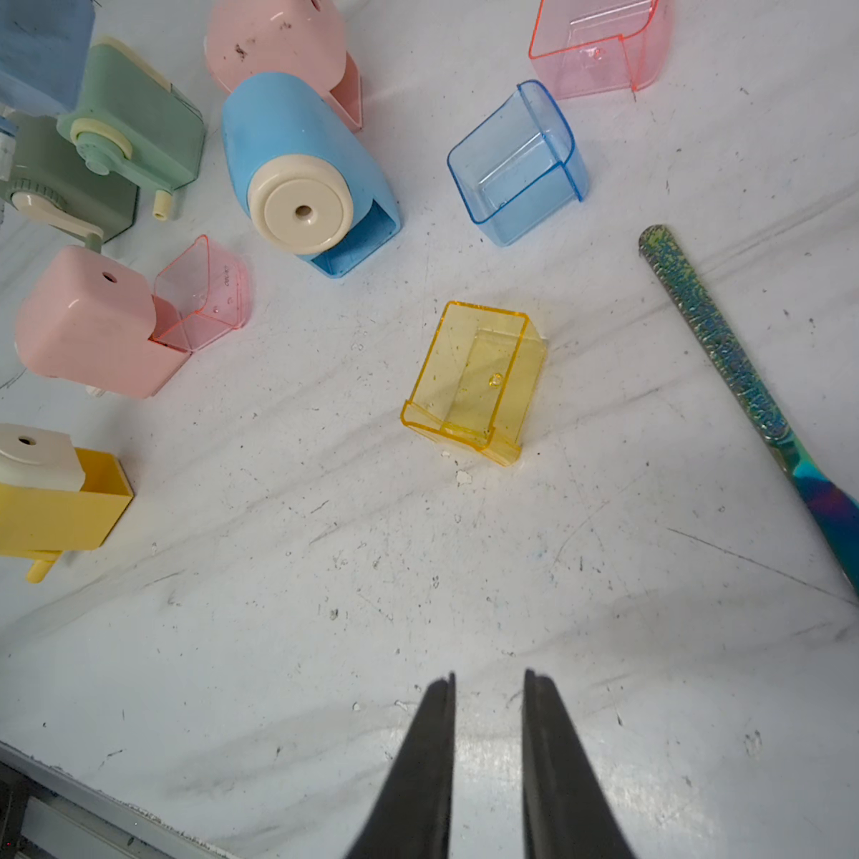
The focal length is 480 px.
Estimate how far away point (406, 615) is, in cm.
23.3
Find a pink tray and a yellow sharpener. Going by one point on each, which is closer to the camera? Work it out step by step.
Pink tray: at (599, 45), depth ≈ 24.9 cm
Yellow sharpener: at (23, 505), depth ≈ 28.6 cm
Depths: 24.9 < 28.6
Closer: pink tray
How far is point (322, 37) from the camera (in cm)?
27.0
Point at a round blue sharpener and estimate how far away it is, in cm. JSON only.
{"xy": [282, 126], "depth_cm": 22.2}
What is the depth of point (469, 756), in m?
0.206
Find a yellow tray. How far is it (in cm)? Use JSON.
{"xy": [475, 380], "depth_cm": 24.4}
